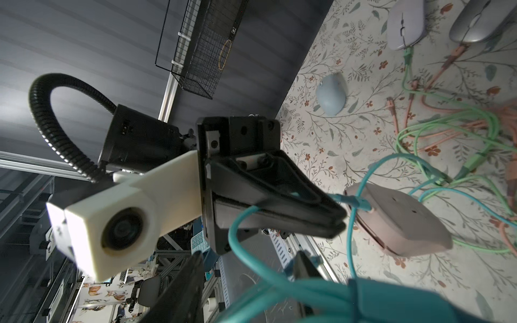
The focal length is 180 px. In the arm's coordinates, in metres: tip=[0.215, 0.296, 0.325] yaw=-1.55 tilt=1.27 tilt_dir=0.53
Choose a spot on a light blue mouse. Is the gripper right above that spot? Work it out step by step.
Light blue mouse: pixel (331, 94)
Spot straight below the gripper: (452, 270)
Offset right in the image ≈ -0.068 m
Offset up in the image ≈ 0.347 m
Image right, in the arm's axes = (cos(yaw), sin(yaw)) = (cos(-1.55), sin(-1.55)) = (0.021, -1.000)
Image up, in the arm's axes = (-sin(yaw), cos(yaw)) = (1.000, 0.021)
Move = offset right · image right + offset up · image up = -0.068 · (0.021, -1.000) + 0.347 · (1.000, 0.021) = (0.346, 0.075) m
Target = tip + move = (0.215, 0.296) + (0.346, 0.075) = (0.561, 0.371) m
Distance to move = √(0.346² + 0.075²) = 0.354 m
Lined up (within 0.02 m)? 0.354 ≥ 0.02, so no
